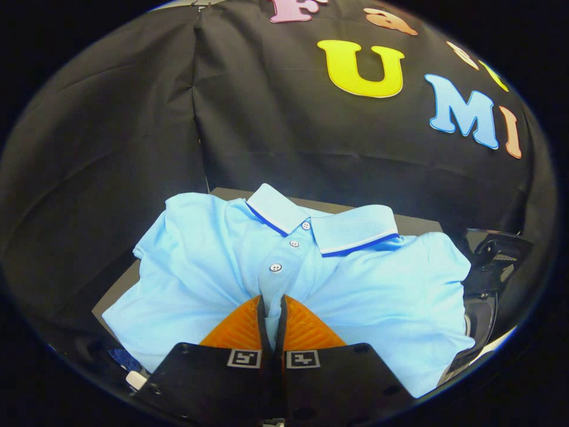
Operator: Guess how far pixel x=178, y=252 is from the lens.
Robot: It's about 18.2 cm away.
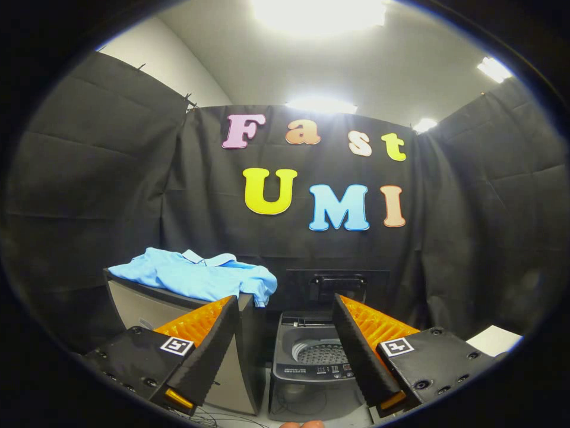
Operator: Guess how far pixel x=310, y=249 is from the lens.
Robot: It's about 109.3 cm away.
